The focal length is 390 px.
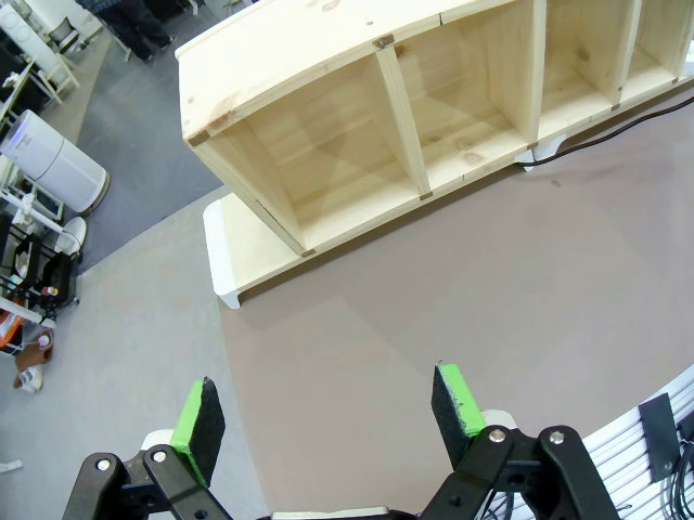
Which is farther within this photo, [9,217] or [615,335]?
[9,217]

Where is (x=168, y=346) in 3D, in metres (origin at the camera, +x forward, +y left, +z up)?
(1.714, 0.846, -0.383)

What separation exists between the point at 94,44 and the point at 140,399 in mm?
5835

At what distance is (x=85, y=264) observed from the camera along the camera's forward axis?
223.3 cm

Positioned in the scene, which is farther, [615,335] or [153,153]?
[153,153]

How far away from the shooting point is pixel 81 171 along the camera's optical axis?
88.75 inches

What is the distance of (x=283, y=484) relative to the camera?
1.685ft

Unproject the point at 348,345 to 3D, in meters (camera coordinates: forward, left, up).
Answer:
(0.570, -0.003, -0.117)

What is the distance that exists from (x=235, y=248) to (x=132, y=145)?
2593 mm

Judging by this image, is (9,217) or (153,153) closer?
(9,217)

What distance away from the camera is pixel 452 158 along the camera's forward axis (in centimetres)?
55.5

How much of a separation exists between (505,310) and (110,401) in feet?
6.595

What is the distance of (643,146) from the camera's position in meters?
0.527

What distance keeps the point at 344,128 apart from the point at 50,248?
98.97 inches

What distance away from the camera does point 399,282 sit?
58.3 centimetres

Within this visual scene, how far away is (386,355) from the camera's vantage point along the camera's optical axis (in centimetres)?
54.6

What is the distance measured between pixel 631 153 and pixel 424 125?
1.222 ft

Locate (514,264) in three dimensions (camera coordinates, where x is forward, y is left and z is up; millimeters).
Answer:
(536, -244, 1)

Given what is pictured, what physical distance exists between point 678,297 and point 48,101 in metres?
6.764

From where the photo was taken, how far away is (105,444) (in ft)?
5.352

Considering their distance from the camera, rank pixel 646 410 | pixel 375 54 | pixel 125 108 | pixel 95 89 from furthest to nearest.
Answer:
pixel 95 89 → pixel 125 108 → pixel 646 410 → pixel 375 54

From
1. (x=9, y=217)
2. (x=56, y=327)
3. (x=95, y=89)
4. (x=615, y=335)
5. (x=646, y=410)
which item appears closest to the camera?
(x=615, y=335)

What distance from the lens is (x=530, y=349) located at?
0.484 m
